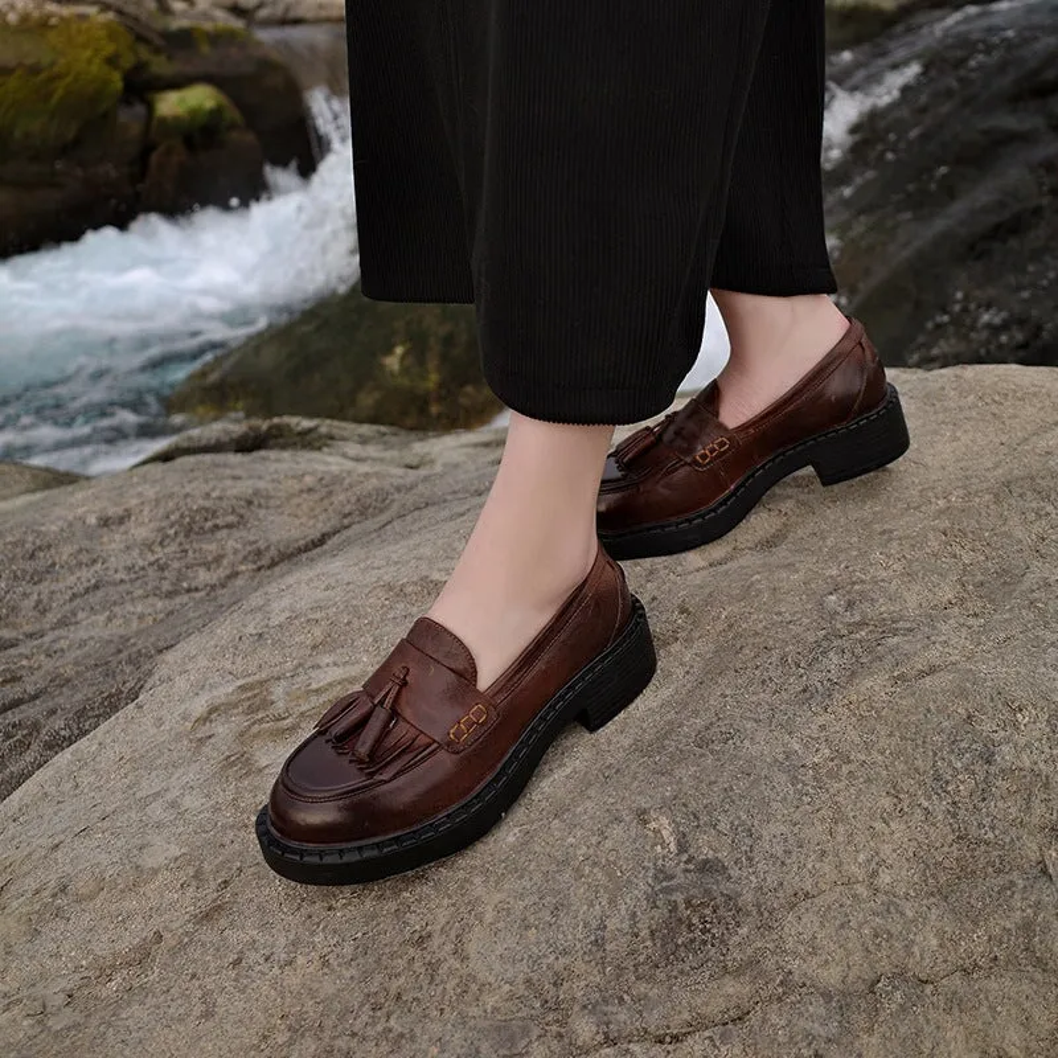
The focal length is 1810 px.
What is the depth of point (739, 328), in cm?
117.3
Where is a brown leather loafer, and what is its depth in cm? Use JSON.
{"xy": [447, 739], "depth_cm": 95.7}
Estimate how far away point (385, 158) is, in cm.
104.9
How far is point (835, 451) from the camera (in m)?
1.194
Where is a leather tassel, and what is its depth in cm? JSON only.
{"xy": [380, 718], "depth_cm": 96.3}
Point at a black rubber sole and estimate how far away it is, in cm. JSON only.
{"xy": [499, 791], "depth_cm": 96.9}
